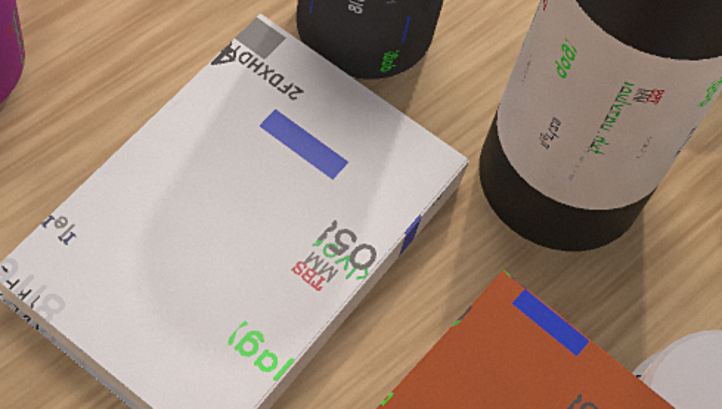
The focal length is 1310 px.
Estimate the distance from the camera to the book at (231,238). Roughly 53.6cm.
So how far away from us is the point at (139,219) in this picture? Roughly 53.5cm.
camera to the point at (712,203) distance pls Roughly 59.9cm.
depth from camera for the point at (294,76) Roughly 57.7cm.
What distance is there between the book at (231,238) and the point at (712,203)? Roughly 22.2cm.
how far between the point at (294,76) and the point at (151,276) Roughly 11.5cm.
